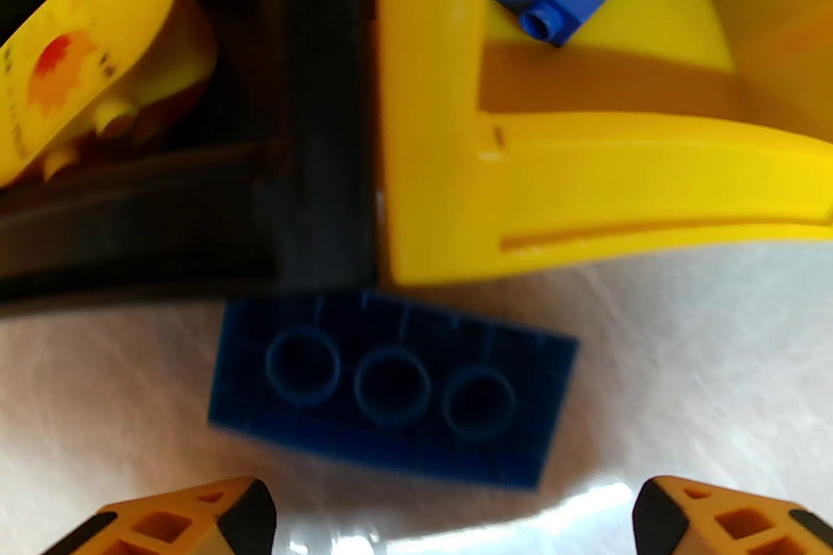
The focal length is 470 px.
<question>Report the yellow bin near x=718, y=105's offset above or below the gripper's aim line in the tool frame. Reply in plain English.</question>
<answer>In the gripper's frame, the yellow bin sits relative to its pointing line, up or down, at 0.074 m up.</answer>
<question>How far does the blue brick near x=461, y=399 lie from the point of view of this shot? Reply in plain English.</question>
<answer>The depth at the blue brick near x=461, y=399 is 0.085 m.</answer>
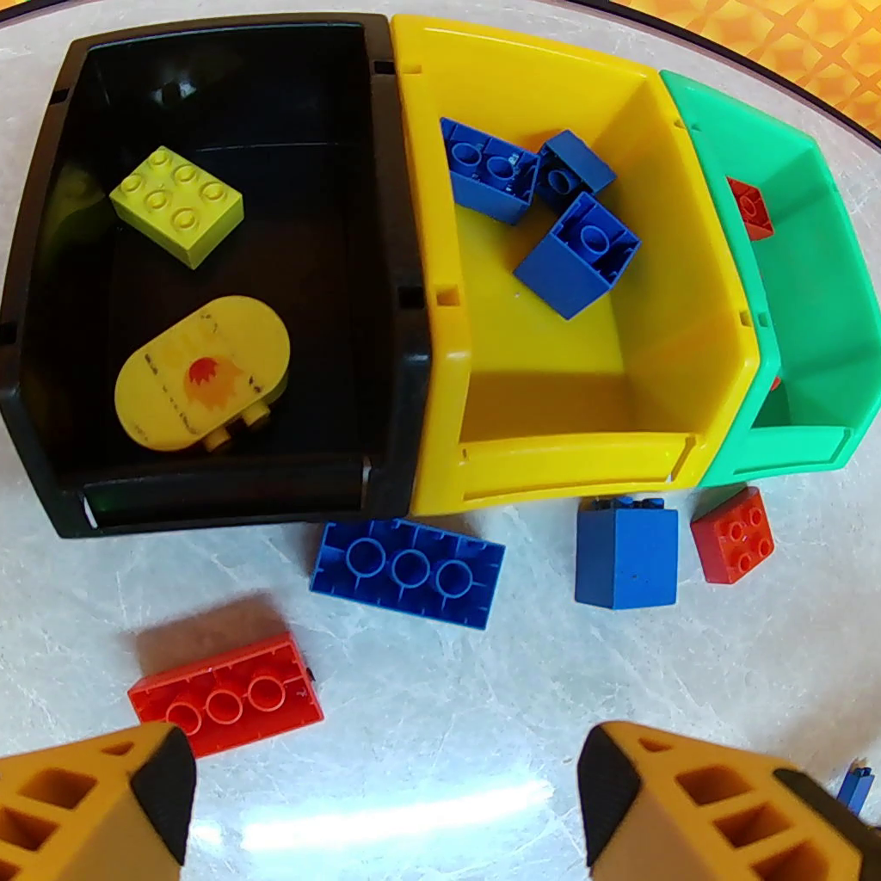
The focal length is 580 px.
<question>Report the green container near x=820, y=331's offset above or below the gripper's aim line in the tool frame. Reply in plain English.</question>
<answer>In the gripper's frame, the green container near x=820, y=331 sits relative to its pointing line, up or down, at 0.040 m up.</answer>
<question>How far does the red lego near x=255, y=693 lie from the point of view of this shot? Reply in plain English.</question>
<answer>The depth at the red lego near x=255, y=693 is 0.187 m.</answer>
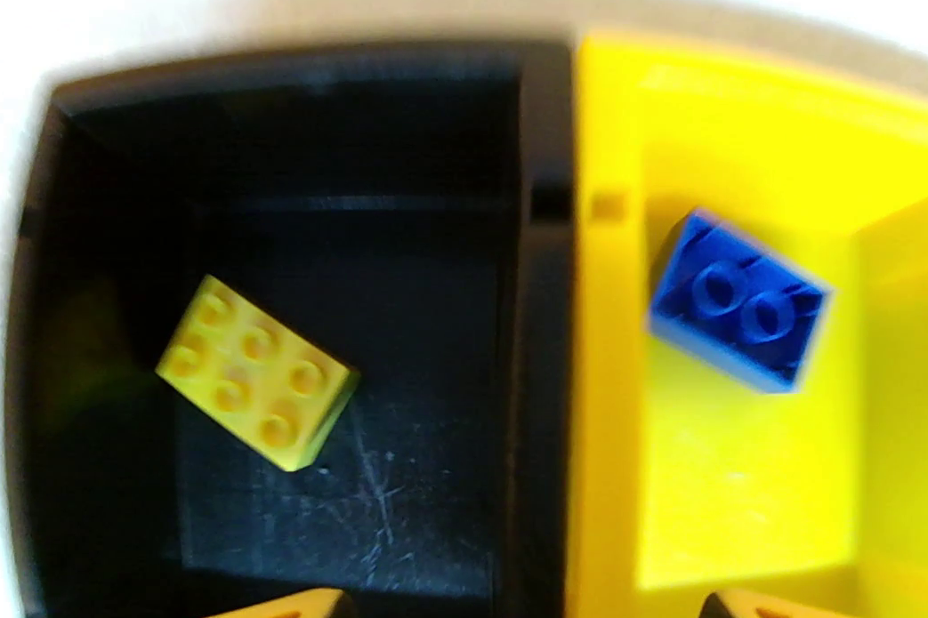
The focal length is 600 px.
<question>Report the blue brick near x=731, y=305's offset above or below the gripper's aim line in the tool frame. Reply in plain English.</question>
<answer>In the gripper's frame, the blue brick near x=731, y=305 sits relative to its pointing line, up or down, at 0.015 m up.</answer>
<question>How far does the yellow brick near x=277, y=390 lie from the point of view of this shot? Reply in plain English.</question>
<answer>The depth at the yellow brick near x=277, y=390 is 0.147 m.</answer>
